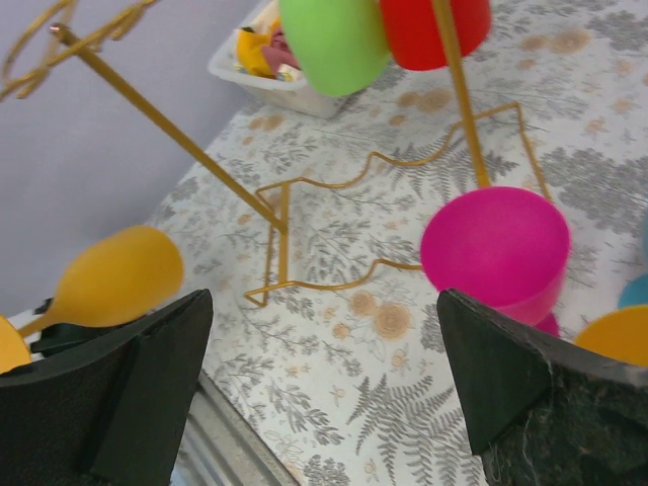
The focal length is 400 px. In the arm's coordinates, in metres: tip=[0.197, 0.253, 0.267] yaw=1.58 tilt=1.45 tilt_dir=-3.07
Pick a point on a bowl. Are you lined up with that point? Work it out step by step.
Bowl: at (496, 245)
Spot straight below the gripper: (458, 410)
Gap right in the picture ≈ 0.064 m
Gap up in the picture ≈ 0.090 m
Picture right, in the arm's axes = (cos(yaw), sin(yaw)) = (cos(1.58), sin(1.58)) = (-0.009, 1.000)
Picture up, in the arm's axes = (-sin(yaw), cos(yaw)) = (-1.000, -0.009)
Move = gap right × picture right + gap up × picture up = 0.064 × (-0.009, 1.000) + 0.090 × (-1.000, -0.009) = (-0.091, 0.063) m
New position = tip + move = (0.197, 0.253) + (-0.091, 0.063) = (0.106, 0.316) m
Distance to move = √((-0.091)² + 0.063²) = 0.111 m
Lined up (within 0.02 m)? 0.111 ≥ 0.02, so no
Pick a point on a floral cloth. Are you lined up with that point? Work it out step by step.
Floral cloth: at (338, 377)
Spot straight below the gripper: (458, 410)
Gap right in the picture ≈ -0.116 m
Gap up in the picture ≈ 0.042 m
Picture right, in the arm's axes = (cos(yaw), sin(yaw)) = (cos(1.58), sin(1.58)) = (-0.009, 1.000)
Picture up, in the arm's axes = (-sin(yaw), cos(yaw)) = (-1.000, -0.009)
Move = gap right × picture right + gap up × picture up = -0.116 × (-0.009, 1.000) + 0.042 × (-1.000, -0.009) = (-0.041, -0.116) m
New position = tip + move = (0.197, 0.253) + (-0.041, -0.116) = (0.156, 0.137) m
Distance to move = √((-0.041)² + (-0.116)²) = 0.123 m
Lined up (within 0.02 m)? 0.123 ≥ 0.02, so no
